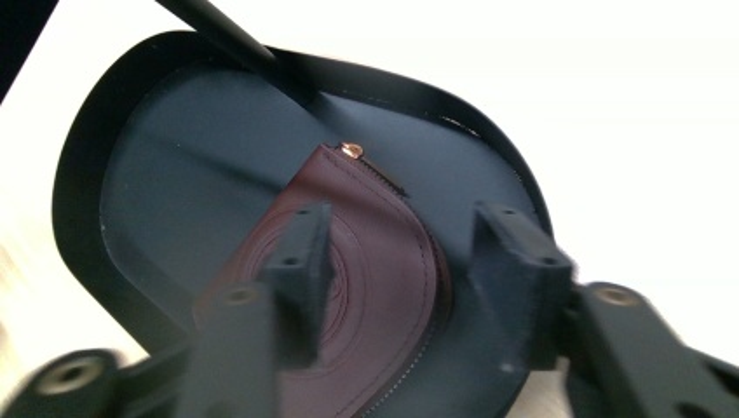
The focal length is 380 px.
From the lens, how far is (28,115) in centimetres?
34.1

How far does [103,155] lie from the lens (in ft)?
0.849

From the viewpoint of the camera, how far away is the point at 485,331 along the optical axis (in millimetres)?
138

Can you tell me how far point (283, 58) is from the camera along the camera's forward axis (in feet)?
0.569

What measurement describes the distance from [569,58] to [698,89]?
1.74 inches

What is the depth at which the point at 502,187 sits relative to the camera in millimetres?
146

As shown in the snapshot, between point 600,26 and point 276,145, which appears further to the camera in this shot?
point 276,145

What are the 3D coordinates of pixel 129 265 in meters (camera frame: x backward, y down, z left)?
(-0.232, 0.035, 0.147)

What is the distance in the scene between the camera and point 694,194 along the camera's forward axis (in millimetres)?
124

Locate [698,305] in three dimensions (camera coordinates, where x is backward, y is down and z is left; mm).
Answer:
(-117, 30, -102)

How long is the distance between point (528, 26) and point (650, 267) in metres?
0.107

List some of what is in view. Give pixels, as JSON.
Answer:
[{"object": "dark red zip wallet", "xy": [375, 262]}]

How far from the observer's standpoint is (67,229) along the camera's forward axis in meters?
0.230

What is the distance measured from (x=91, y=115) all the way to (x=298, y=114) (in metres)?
0.152

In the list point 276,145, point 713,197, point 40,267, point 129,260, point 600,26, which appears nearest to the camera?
point 713,197

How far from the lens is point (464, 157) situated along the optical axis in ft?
0.509

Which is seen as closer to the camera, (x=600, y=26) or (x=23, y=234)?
(x=600, y=26)

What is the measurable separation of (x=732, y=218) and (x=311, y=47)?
0.651ft
